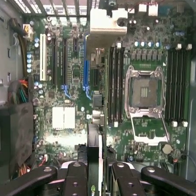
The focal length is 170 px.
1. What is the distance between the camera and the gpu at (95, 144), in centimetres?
About 13.6cm
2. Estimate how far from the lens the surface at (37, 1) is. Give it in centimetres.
About 26.8cm
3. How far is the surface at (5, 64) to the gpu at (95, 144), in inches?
About 8.1in
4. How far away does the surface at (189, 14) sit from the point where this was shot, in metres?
About 0.344m
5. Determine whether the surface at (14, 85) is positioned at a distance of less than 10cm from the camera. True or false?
False
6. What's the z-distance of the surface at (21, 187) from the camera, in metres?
About 0.078m
